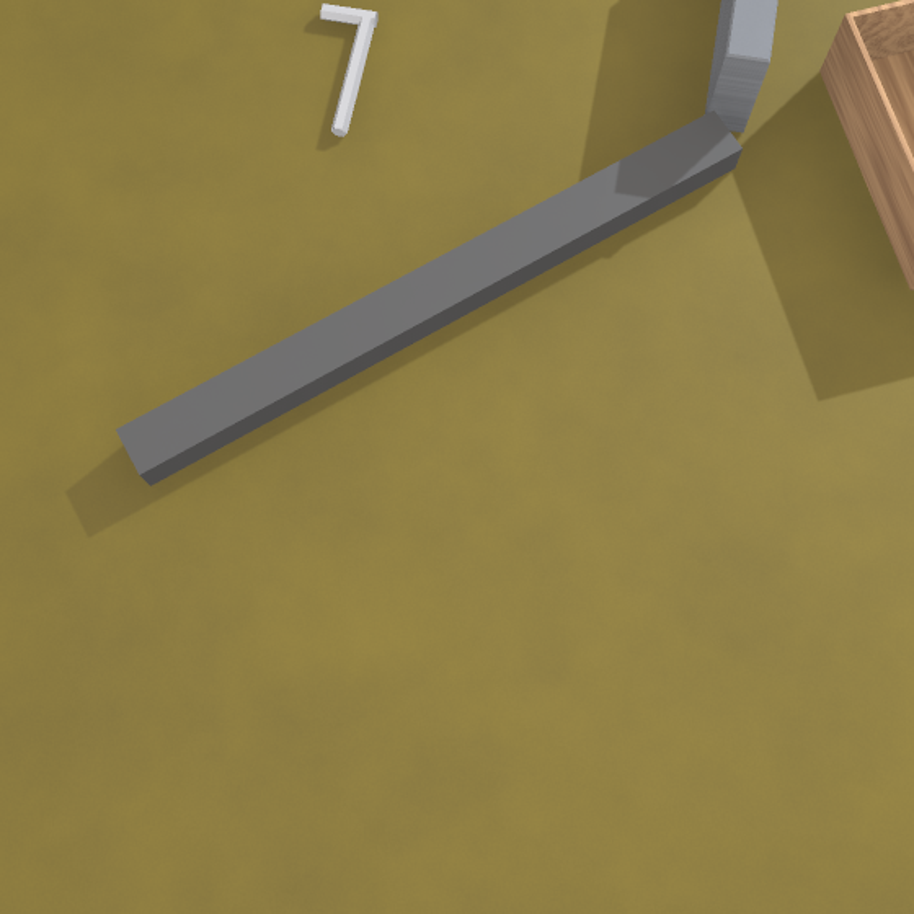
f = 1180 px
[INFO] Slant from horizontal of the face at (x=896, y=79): 0 deg
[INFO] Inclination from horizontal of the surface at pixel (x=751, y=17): 0 deg
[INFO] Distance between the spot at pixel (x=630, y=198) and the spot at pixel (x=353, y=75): 121 mm
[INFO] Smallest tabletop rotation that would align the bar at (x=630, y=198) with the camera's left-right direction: 30 deg
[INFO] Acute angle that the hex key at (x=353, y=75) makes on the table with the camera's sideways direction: 79 deg
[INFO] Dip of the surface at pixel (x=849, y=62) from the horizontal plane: 90 deg
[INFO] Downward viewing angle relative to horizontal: 73 deg
